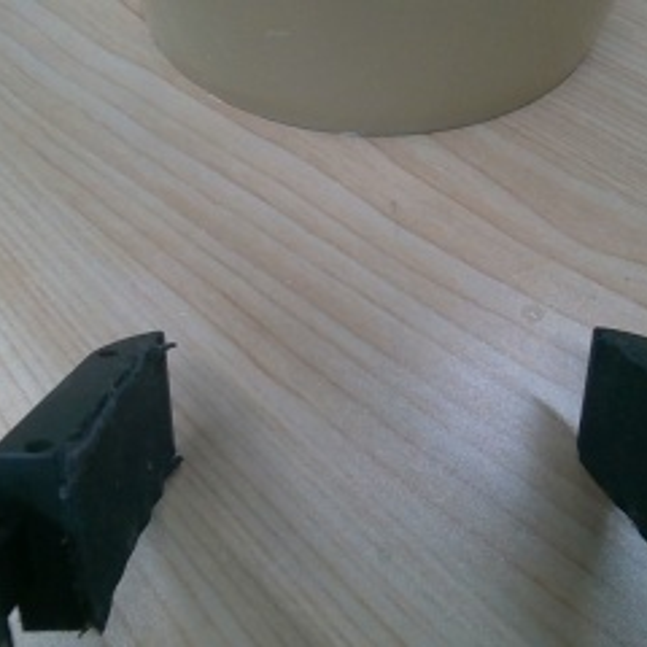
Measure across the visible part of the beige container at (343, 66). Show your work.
True span ~ 10.2 cm
Opposite edges: (176, 67), (575, 67)
Apparent span = 575 - 176 = 399 px
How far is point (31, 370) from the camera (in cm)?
11.2
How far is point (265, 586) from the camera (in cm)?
9.4
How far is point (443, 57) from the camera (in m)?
0.125
